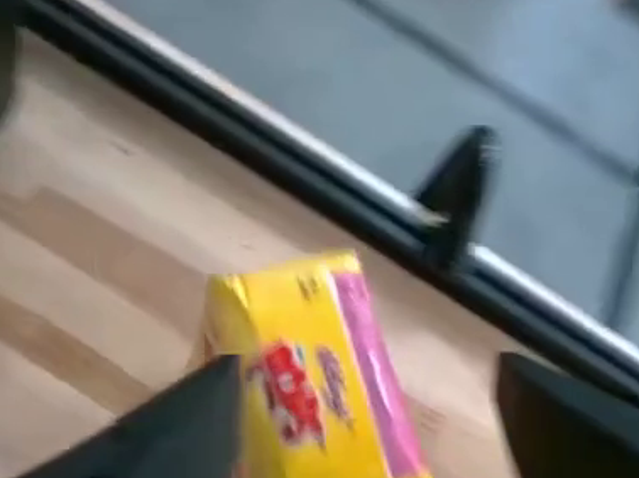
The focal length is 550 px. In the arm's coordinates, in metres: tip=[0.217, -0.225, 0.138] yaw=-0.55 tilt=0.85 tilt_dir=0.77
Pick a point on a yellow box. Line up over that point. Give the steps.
Yellow box: pixel (311, 397)
Going straight down, the gripper lands at: (340, 407)
Offset right in the image ≈ -0.007 m
Offset up in the image ≈ 0.002 m
Image right, in the arm's axes = (cos(yaw), sin(yaw)) = (cos(-0.55), sin(-0.55)) = (0.853, -0.523)
Image up, in the arm's axes = (-sin(yaw), cos(yaw)) = (0.523, 0.853)
Move = offset right · image right + offset up · image up = -0.007 · (0.853, -0.523) + 0.002 · (0.523, 0.853) = (-0.005, 0.005) m
New position = tip + move = (0.217, -0.225) + (-0.005, 0.005) = (0.212, -0.220) m
Length of the move = √((-0.005)² + 0.005²) = 0.007 m
Lined up before the move (within 0.02 m)? 0.007 < 0.02, so yes
